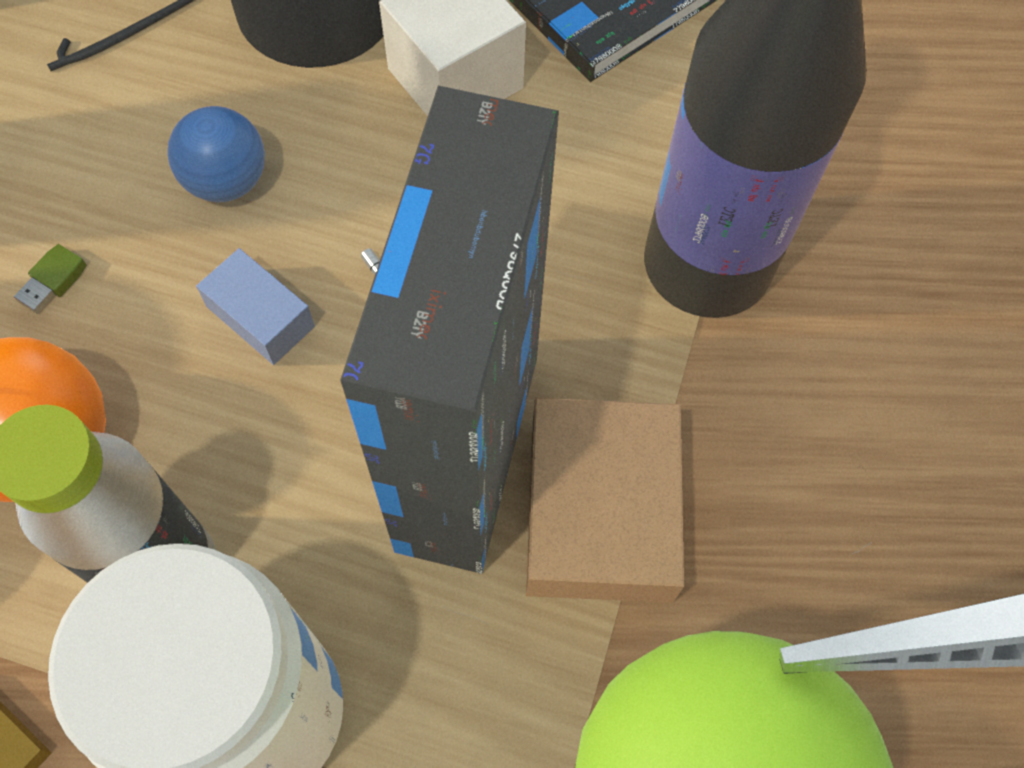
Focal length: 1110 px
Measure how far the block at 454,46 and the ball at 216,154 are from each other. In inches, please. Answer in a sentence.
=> The distance of the block at 454,46 from the ball at 216,154 is about 4.6 inches.
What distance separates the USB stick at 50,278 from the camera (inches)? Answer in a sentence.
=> From where the picture was taken, the USB stick at 50,278 is about 19.5 inches away.
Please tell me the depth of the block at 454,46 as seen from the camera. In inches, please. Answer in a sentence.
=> From where the picture was taken, the block at 454,46 is about 19.6 inches away.
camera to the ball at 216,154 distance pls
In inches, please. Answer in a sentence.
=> The camera is separated from the ball at 216,154 by 19.1 inches.
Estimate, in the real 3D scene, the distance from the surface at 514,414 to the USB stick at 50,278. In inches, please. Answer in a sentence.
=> The Euclidean distance from the surface at 514,414 to the USB stick at 50,278 measures 8.8 inches.
